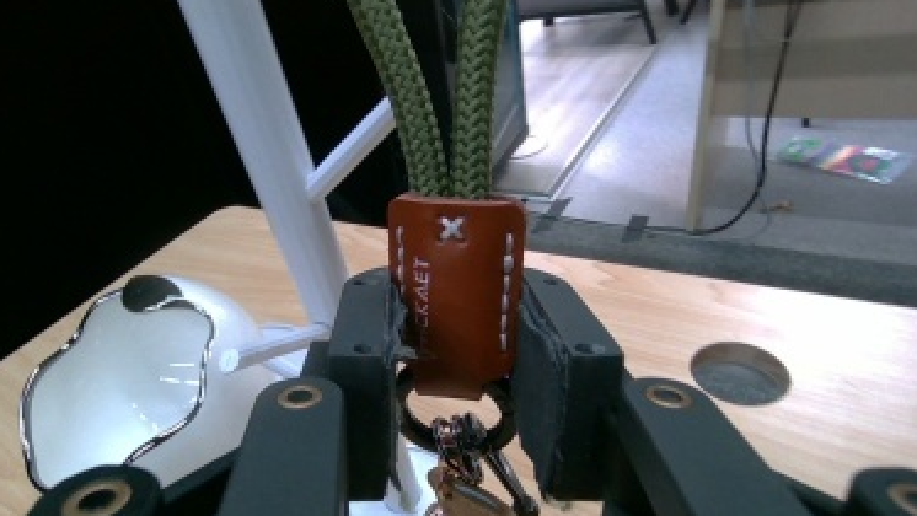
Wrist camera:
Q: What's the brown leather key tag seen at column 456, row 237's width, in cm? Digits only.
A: 2
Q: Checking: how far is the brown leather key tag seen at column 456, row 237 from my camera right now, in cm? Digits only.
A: 8
